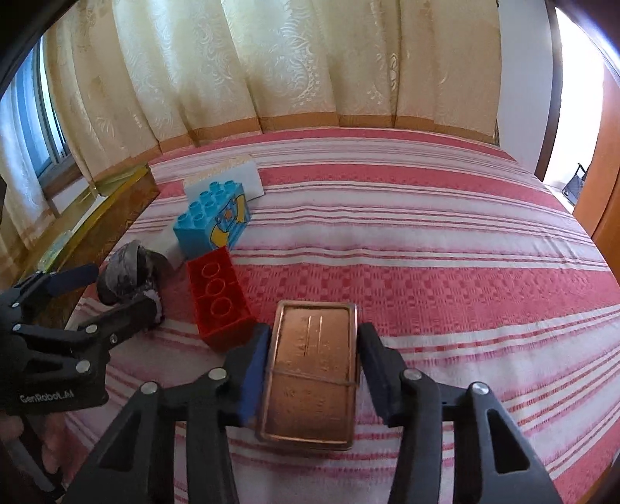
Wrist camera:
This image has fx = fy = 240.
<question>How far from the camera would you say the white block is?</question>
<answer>212 mm</answer>
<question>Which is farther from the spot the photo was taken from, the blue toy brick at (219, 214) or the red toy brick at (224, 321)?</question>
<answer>the blue toy brick</answer>
